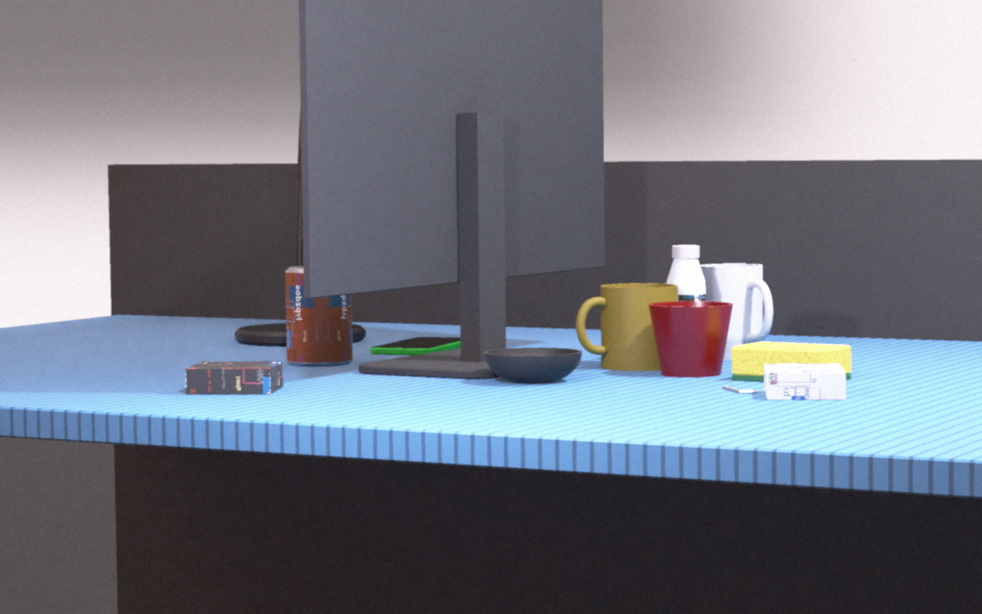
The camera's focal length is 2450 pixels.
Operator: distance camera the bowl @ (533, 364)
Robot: 8.2 feet.
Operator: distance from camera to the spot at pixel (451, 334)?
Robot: 10.4 feet.
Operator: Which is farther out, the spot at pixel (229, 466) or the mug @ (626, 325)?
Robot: The spot at pixel (229, 466).
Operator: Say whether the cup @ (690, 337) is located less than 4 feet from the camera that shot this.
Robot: Nope.
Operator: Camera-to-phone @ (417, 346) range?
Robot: 9.5 feet.
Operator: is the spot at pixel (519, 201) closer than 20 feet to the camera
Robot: Yep.
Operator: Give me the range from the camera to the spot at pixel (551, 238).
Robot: 9.3 feet.
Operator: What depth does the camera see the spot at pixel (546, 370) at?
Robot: 8.2 feet.
